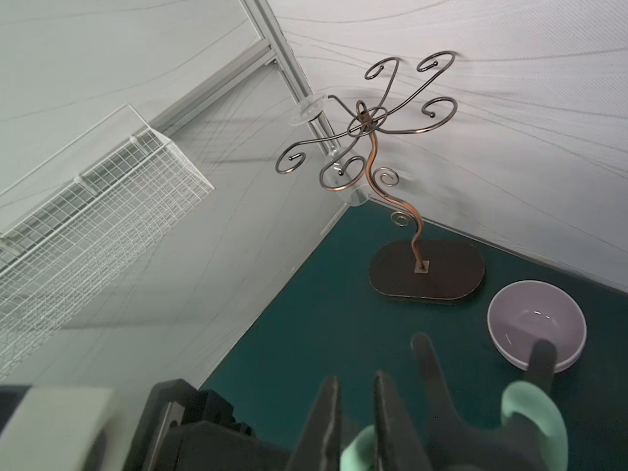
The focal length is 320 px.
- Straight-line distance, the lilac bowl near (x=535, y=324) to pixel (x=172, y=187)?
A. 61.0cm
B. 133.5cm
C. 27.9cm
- A. 61.0cm
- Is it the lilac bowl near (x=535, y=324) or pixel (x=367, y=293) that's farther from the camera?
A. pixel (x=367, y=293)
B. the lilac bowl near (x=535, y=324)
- A. pixel (x=367, y=293)
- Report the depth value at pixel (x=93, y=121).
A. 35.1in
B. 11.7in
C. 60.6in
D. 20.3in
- D. 20.3in
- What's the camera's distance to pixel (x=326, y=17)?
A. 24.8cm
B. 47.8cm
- B. 47.8cm
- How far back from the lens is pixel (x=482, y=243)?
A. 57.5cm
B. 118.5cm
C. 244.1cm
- A. 57.5cm
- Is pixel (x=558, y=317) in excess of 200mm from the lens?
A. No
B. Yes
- B. Yes
